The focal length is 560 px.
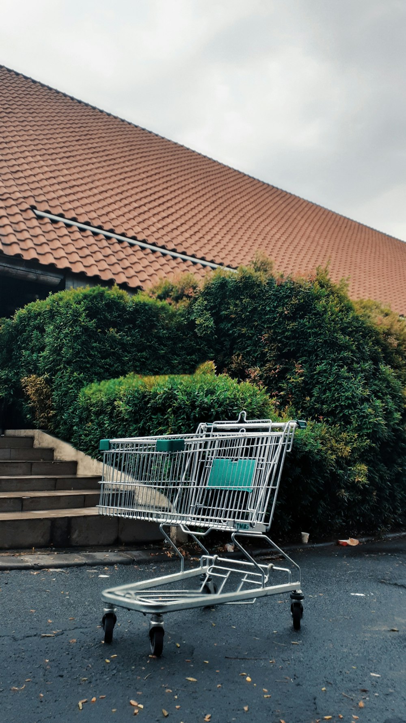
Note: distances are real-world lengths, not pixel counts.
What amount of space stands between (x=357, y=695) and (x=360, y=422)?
4505 millimetres

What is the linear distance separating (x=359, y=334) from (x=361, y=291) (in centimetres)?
747

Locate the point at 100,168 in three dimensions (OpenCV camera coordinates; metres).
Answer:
(-2.46, -4.62, 13.48)

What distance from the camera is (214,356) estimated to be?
333 inches

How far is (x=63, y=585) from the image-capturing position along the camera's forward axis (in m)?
4.19

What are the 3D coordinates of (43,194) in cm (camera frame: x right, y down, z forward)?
(-310, -324, 1093)

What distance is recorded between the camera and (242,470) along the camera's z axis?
3586mm

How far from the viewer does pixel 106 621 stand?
319 cm

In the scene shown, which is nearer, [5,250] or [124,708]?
[124,708]

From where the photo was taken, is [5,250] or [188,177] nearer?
[5,250]

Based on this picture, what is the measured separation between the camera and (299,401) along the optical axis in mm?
7379

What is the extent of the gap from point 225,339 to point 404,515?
143 inches

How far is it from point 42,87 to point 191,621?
16208mm

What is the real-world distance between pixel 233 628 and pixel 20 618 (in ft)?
4.36

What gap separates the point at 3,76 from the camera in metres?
15.2

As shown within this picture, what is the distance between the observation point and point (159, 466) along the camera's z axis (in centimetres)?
372

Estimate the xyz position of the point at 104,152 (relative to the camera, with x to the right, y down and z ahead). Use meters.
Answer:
(-2.53, -5.40, 14.52)

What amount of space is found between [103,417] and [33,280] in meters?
3.71

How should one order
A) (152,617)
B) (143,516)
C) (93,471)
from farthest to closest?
(93,471) > (143,516) > (152,617)

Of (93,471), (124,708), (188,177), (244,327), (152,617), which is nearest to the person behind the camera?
(124,708)

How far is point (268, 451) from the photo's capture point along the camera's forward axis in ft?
11.7

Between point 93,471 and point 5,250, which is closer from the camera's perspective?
point 93,471

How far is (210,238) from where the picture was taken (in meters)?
12.9
